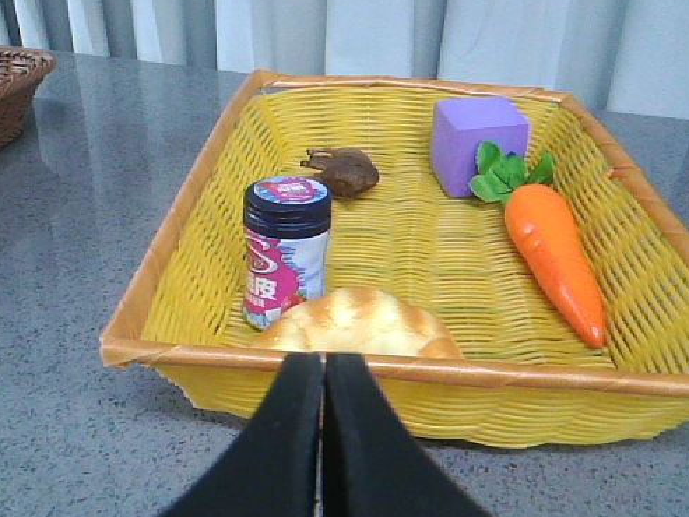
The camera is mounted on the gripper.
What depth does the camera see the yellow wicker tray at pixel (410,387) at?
11.4 inches.
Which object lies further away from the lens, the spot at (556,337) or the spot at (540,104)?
The spot at (540,104).
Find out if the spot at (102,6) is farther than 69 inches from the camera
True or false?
False.
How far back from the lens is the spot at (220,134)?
18.2 inches.
